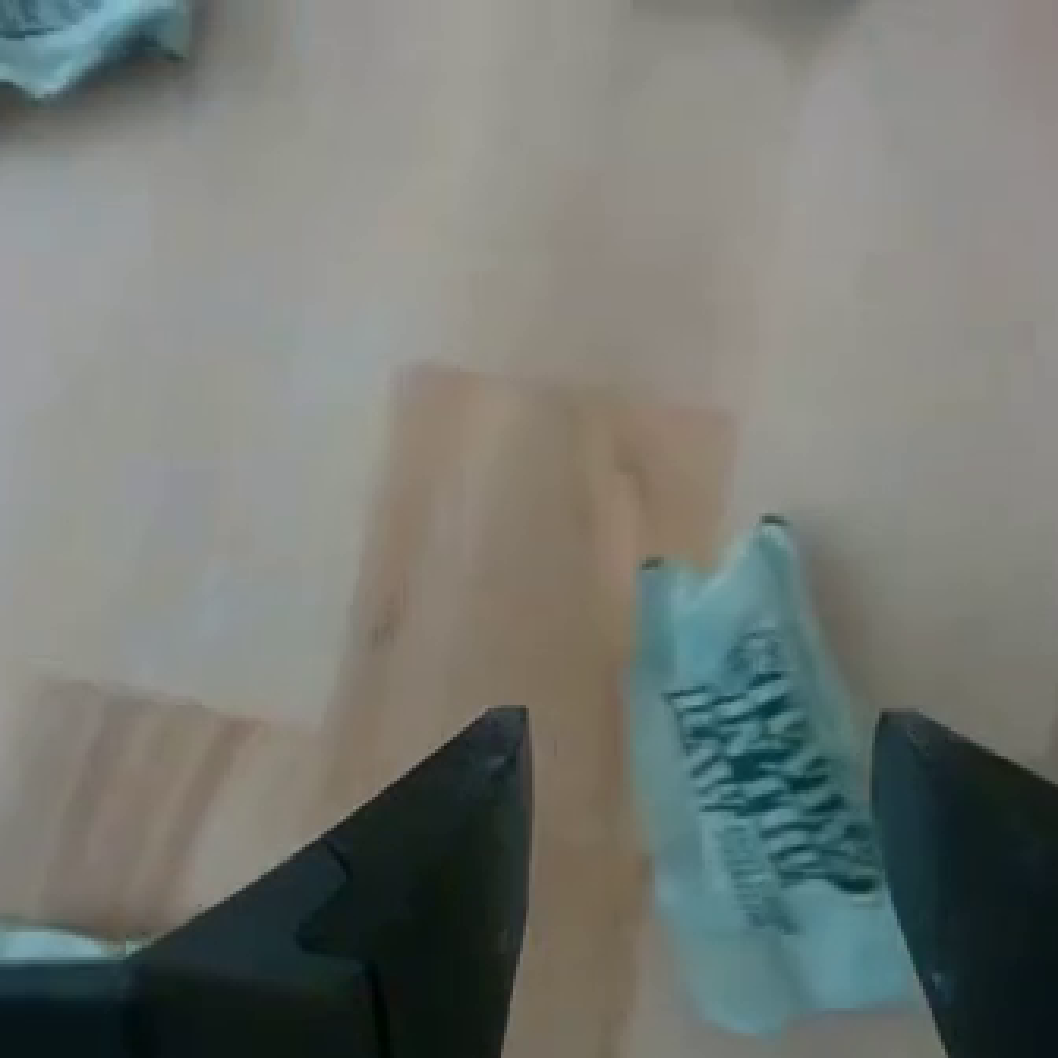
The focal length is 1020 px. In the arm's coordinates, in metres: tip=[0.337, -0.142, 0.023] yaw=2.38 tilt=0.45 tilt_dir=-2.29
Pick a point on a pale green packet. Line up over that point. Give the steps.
Pale green packet: pixel (747, 735)
Where the gripper would land: (702, 747)
Error right in the image ≈ 0.006 m
Error up in the image ≈ 0.001 m
Image right, in the arm's axes = (cos(yaw), sin(yaw)) = (cos(2.38), sin(2.38)) = (-0.724, 0.690)
Image up, in the arm's axes = (-sin(yaw), cos(yaw)) = (-0.690, -0.724)
Move = error right * image right + error up * image up = 0.006 * (-0.724, 0.690) + 0.001 * (-0.690, -0.724) = (-0.005, 0.003) m
New position = tip + move = (0.337, -0.142) + (-0.005, 0.003) = (0.332, -0.139) m
Length of the move = sqrt((-0.005)^2 + 0.003^2) = 0.006 m
Already lined up (within 0.02 m)? 0.006 < 0.02, so yes
